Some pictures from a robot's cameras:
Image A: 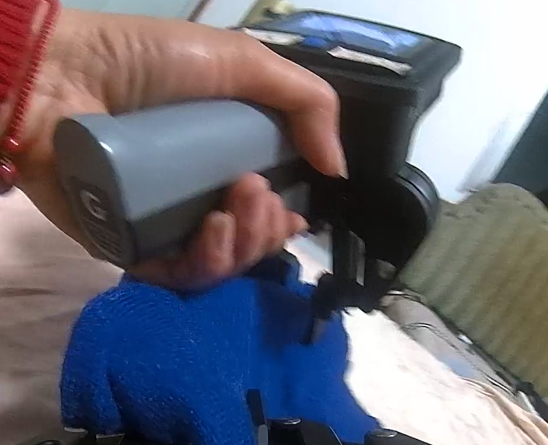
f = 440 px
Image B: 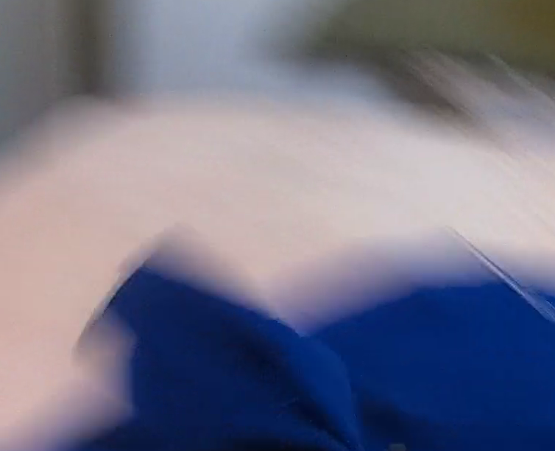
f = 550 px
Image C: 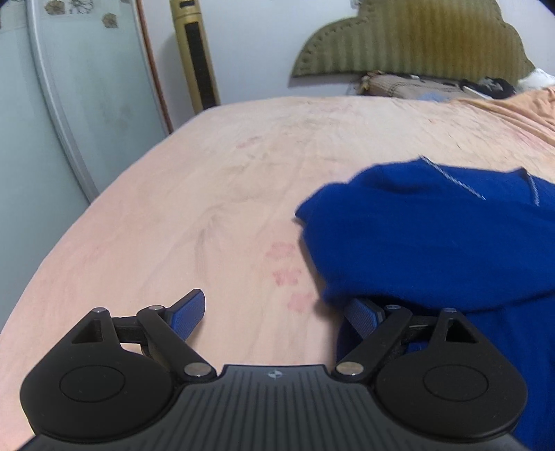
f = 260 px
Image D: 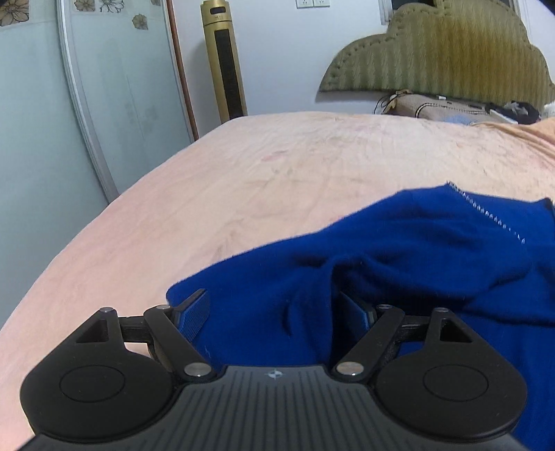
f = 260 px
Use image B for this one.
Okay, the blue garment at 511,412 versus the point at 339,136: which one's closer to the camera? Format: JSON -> {"result": "blue garment at 511,412"}
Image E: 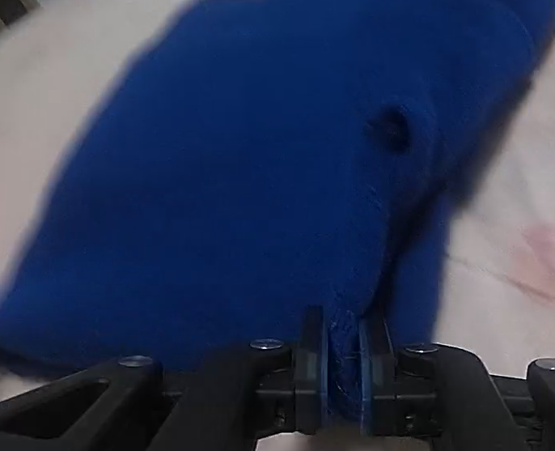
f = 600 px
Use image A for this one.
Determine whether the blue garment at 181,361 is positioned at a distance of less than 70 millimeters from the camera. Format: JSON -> {"result": false}
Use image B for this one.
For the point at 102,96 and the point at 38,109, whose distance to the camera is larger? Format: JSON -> {"result": "point at 38,109"}
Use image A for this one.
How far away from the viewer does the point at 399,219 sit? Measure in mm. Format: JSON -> {"result_mm": 200}
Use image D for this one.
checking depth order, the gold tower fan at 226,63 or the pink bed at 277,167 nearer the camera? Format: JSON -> {"result": "pink bed"}
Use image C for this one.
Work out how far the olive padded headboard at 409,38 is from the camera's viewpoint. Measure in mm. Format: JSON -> {"result_mm": 983}
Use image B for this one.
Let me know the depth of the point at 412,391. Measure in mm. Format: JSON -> {"result_mm": 266}
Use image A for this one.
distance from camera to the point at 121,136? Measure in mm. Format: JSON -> {"result_mm": 100}
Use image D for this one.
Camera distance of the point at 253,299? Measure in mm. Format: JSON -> {"result_mm": 152}
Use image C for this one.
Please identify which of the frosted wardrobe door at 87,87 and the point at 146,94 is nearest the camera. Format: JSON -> {"result": "frosted wardrobe door at 87,87"}
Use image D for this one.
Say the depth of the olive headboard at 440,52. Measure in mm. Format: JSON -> {"result_mm": 938}
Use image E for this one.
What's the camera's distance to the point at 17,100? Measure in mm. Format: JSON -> {"result_mm": 558}
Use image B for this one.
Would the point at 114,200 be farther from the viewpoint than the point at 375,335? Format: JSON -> {"result": true}
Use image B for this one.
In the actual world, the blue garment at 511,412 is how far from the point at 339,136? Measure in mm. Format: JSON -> {"result_mm": 486}
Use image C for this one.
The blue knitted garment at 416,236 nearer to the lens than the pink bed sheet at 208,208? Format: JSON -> {"result": true}
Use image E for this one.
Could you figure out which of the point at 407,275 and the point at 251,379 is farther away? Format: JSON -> {"result": "point at 407,275"}
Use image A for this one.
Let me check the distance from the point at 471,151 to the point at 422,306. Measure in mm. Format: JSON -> {"result_mm": 584}
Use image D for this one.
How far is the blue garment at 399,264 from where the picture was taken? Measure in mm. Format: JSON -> {"result_mm": 155}
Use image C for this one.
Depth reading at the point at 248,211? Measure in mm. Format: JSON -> {"result_mm": 253}
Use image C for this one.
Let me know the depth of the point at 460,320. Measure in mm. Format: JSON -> {"result_mm": 79}
